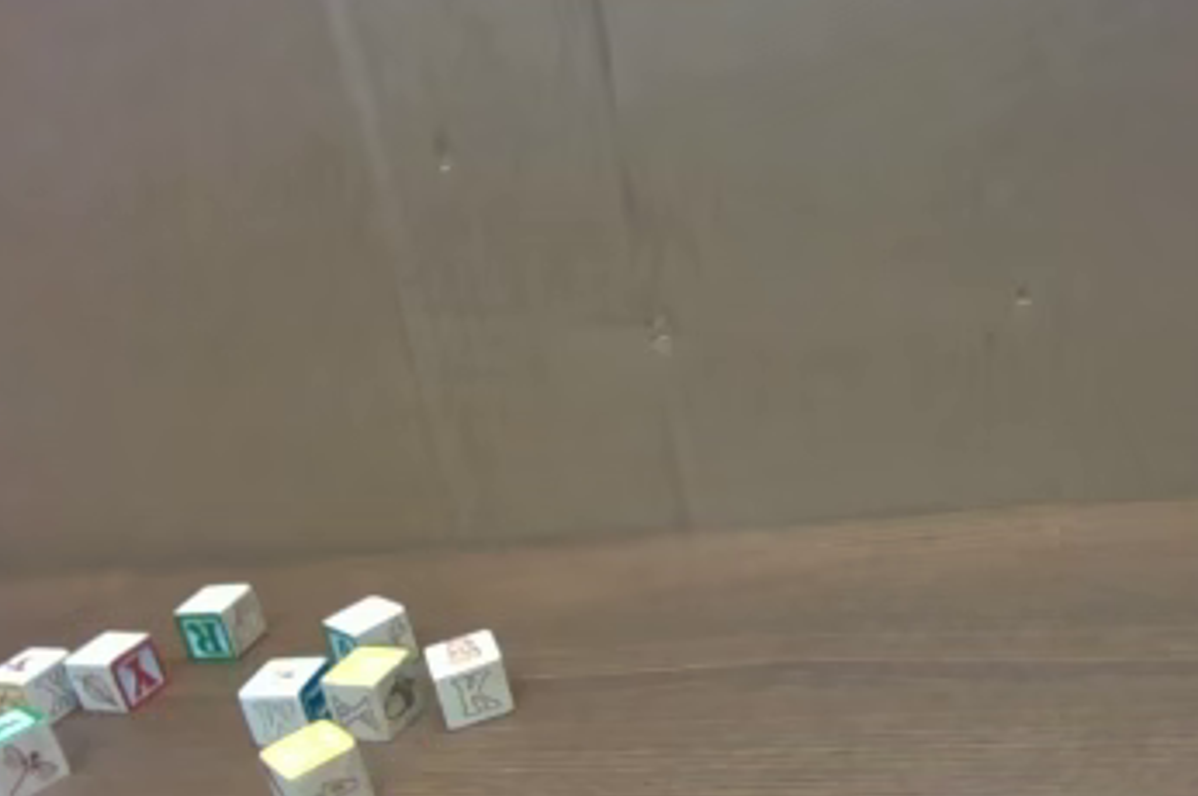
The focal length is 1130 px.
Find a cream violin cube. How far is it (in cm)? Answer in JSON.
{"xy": [375, 690], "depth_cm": 48.9}
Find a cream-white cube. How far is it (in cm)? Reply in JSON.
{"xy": [462, 659], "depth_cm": 49.4}
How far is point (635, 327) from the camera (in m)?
0.617
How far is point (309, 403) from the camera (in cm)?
68.2
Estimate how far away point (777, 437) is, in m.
0.627
